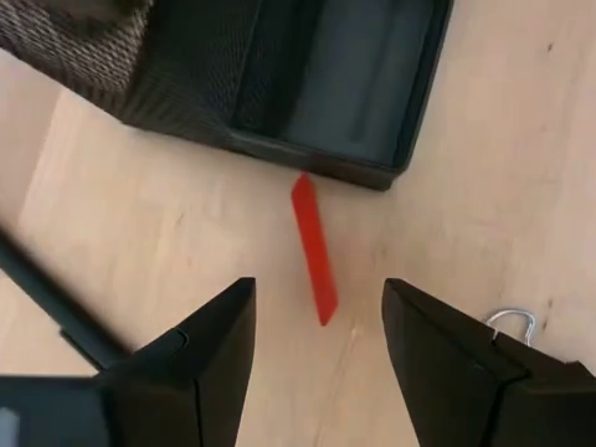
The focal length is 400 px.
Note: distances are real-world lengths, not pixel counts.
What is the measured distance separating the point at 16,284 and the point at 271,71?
130mm

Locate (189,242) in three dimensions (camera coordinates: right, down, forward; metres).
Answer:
(-0.042, 0.007, 0.152)

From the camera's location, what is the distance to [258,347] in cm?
14.7

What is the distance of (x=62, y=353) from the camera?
153 millimetres

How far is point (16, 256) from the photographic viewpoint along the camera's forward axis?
0.504ft

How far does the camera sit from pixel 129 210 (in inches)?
6.09

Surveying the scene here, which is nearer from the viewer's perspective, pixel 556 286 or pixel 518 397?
pixel 518 397

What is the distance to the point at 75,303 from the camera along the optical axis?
0.502ft

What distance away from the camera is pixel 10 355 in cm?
15.4

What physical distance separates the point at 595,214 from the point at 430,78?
0.238 feet

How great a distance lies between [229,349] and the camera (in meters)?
0.073

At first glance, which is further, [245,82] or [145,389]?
[245,82]

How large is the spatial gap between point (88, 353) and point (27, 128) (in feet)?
0.316

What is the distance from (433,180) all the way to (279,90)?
6.4cm

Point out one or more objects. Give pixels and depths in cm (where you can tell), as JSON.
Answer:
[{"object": "small red stick", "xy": [313, 248], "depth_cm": 14.8}, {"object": "binder clip", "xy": [510, 325]}]

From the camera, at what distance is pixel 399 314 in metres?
0.092

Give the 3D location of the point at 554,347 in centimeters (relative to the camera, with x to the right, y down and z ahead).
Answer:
(8.6, 4.2, 14.0)
